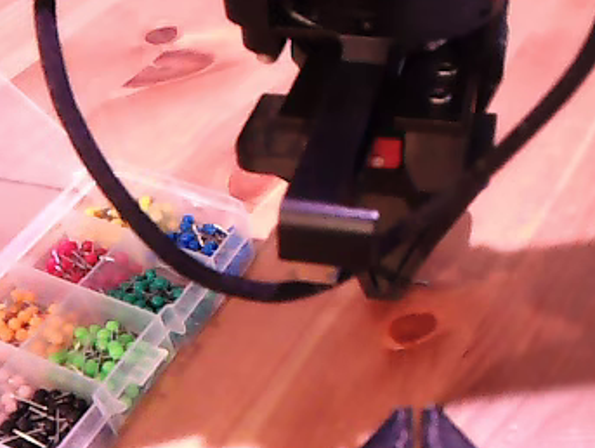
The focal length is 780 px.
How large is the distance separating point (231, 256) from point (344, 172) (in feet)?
0.387

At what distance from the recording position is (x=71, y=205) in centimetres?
28.1

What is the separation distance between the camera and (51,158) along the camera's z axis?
12.49 inches

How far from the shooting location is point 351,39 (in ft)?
0.565

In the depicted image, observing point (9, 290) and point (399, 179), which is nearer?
point (399, 179)

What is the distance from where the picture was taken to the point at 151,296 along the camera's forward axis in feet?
0.818

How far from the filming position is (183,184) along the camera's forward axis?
29.0 centimetres

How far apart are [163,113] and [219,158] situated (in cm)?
3.9

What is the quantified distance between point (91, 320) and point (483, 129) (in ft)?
0.436

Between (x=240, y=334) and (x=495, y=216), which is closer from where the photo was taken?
(x=240, y=334)

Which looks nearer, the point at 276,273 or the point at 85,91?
the point at 276,273

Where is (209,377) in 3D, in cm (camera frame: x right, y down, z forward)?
(-2.6, 4.6, 23.8)

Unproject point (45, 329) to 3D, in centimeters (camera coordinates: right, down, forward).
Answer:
(-7.5, 3.2, 24.7)

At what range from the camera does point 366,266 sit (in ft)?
0.445

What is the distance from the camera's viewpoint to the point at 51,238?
0.898 feet

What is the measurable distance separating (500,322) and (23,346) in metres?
0.144

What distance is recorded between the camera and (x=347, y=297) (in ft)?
0.827

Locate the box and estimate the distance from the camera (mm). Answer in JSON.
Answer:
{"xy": [16, 391], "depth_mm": 233}
